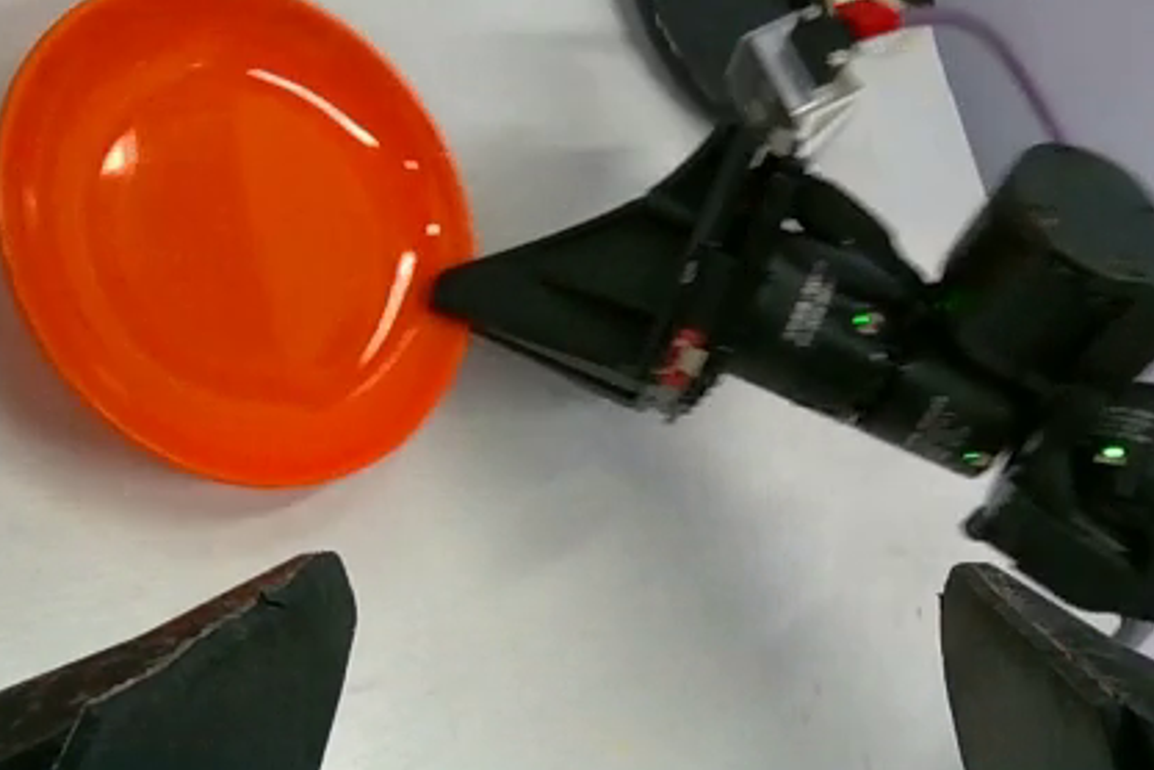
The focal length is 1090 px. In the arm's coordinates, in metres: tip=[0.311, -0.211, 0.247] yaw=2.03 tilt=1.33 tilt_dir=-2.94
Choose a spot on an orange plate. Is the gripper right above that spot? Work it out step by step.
Orange plate: at (231, 209)
Where the gripper would land: (86, 710)
Offset right in the image ≈ 0.007 m
Offset up in the image ≈ 0.150 m
Image right, in the arm's axes = (cos(yaw), sin(yaw)) = (cos(2.03), sin(2.03)) = (-0.443, 0.896)
Image up, in the arm's axes = (-sin(yaw), cos(yaw)) = (-0.896, -0.443)
Move = offset right × image right + offset up × image up = 0.007 × (-0.443, 0.896) + 0.150 × (-0.896, -0.443) = (-0.138, -0.060) m
New position = tip + move = (0.311, -0.211) + (-0.138, -0.060) = (0.173, -0.271) m
Length of the move = √((-0.138)² + (-0.060)²) = 0.150 m
Lined up (within 0.02 m)? 0.150 ≥ 0.02, so no
